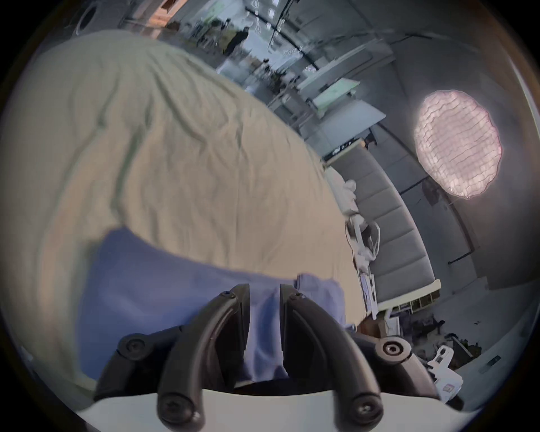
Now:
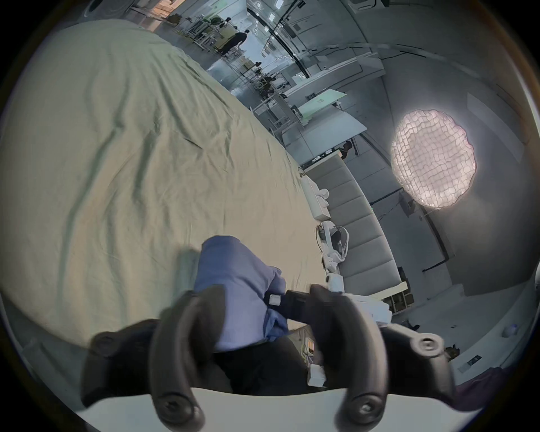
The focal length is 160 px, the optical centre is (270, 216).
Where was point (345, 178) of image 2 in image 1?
[371, 168]
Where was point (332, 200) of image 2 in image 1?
[359, 192]
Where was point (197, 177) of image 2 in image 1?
[200, 174]
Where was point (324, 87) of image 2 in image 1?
[336, 78]
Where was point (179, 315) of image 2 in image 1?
on the gripper
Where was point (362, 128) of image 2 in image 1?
[380, 116]
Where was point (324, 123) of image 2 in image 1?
[341, 113]
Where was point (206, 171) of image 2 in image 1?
[212, 165]
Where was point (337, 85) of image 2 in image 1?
[349, 74]
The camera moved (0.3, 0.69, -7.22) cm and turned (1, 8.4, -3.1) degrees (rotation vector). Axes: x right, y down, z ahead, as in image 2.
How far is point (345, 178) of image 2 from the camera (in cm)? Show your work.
Match in image 1: (371, 168)
Lens distortion: too large to triangulate
Estimated depth ≈ 112.1 cm
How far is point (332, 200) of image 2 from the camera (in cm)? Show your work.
Match in image 1: (359, 192)
Lens distortion: too large to triangulate
Estimated depth ≈ 112.2 cm
